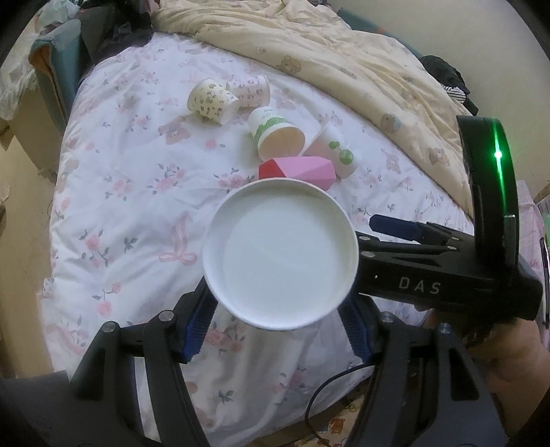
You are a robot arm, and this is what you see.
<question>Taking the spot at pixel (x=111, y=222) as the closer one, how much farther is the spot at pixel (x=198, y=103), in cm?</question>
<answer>8.4</answer>
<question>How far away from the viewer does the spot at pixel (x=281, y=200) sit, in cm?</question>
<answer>7.8</answer>
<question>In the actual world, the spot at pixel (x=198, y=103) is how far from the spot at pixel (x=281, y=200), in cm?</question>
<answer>30.5</answer>
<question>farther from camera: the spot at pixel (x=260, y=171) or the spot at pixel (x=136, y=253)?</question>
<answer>spot at pixel (x=260, y=171)</answer>
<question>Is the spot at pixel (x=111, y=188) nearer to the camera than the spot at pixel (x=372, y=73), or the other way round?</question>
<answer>spot at pixel (x=111, y=188)</answer>
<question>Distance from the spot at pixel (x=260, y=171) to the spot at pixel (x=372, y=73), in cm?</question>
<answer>57.4</answer>
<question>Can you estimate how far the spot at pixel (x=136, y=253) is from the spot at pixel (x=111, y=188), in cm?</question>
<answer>10.7</answer>
